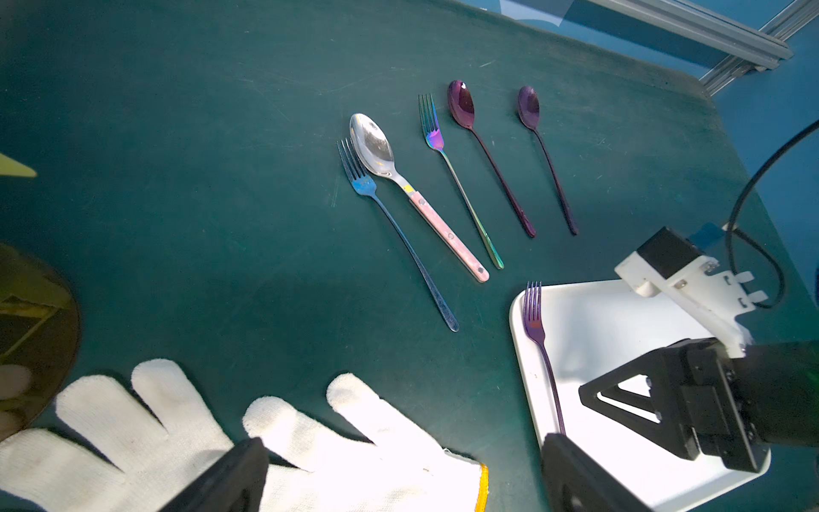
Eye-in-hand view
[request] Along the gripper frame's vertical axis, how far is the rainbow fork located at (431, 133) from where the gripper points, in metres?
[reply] The gripper's vertical error to the rainbow fork located at (431, 133), expressed in its own frame, is 0.072 m up.
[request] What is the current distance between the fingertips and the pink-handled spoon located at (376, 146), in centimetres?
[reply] The gap is 26.4 cm.
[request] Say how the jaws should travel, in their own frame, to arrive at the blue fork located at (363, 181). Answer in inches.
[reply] The fingertips will meet the blue fork located at (363, 181) after a gripper-frame move of 1.7 in to the left, 1.3 in up and 9.4 in forward.
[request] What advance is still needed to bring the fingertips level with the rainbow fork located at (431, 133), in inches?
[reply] Roughly 12.2 in ahead of the tips.
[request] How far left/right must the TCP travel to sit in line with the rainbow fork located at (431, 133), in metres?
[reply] From here, 0.032 m to the right.
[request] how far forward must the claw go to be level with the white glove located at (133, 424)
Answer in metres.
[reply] 0.064 m from the fingertips.
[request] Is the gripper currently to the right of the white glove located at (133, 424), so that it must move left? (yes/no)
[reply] yes
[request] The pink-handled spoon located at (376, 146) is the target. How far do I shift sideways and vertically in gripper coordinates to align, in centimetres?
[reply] In gripper coordinates, pointing the fingers straight at the pink-handled spoon located at (376, 146) calls for a shift of 2.9 cm to the left and 6.3 cm up.
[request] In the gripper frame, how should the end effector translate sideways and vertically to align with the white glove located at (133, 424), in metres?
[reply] To line the gripper up with the white glove located at (133, 424) in its own frame, it should move 0.179 m to the left and 0.081 m down.
